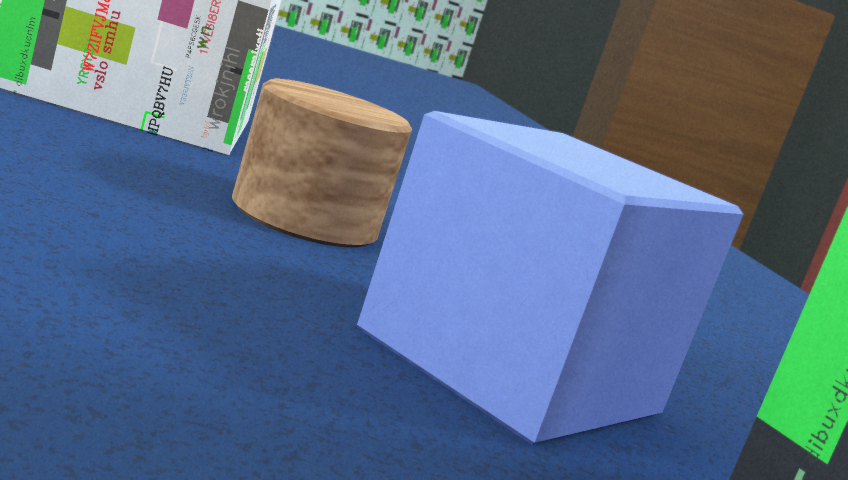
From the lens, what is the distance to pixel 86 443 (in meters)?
0.144

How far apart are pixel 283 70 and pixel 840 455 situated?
1.525ft

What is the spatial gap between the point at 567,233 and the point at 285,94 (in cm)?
10.9

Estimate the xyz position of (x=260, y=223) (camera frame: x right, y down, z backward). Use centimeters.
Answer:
(-4.4, -0.4, -27.5)

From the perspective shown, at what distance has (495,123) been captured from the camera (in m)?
0.221

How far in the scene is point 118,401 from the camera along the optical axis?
6.24 inches

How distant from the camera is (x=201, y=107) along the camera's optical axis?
1.085ft

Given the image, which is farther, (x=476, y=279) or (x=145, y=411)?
(x=476, y=279)

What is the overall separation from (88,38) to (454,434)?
0.202m

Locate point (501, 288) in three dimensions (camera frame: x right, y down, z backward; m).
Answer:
(0.015, 0.009, -0.195)

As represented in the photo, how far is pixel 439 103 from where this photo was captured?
0.662 metres

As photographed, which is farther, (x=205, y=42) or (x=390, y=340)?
(x=205, y=42)

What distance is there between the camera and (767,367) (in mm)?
297

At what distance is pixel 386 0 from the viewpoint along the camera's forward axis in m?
4.455

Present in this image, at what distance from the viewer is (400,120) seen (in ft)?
0.939

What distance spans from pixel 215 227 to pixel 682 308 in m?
0.117

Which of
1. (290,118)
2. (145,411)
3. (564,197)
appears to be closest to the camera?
(145,411)
